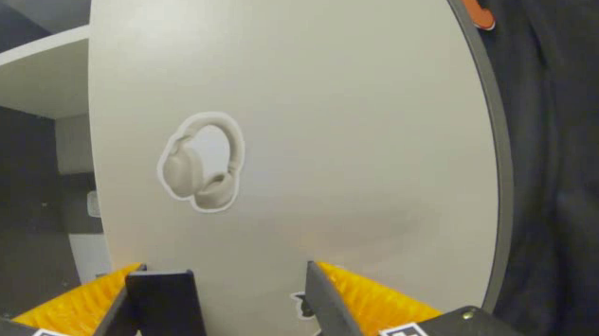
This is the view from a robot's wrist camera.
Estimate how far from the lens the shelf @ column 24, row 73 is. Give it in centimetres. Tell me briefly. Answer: Roughly 18.8 centimetres from the viewpoint.
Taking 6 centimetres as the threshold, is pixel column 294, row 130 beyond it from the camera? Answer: Yes
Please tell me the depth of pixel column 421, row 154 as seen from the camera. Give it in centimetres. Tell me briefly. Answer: Approximately 16.7 centimetres.
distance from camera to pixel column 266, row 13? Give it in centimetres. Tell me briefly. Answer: Roughly 15.1 centimetres.
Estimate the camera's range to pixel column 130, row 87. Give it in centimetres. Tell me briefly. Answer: Somewhere near 13.7 centimetres.
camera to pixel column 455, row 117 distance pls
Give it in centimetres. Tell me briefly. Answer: Approximately 17.3 centimetres.
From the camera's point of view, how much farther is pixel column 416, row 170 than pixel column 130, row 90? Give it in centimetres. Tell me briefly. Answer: About 3.0 centimetres.
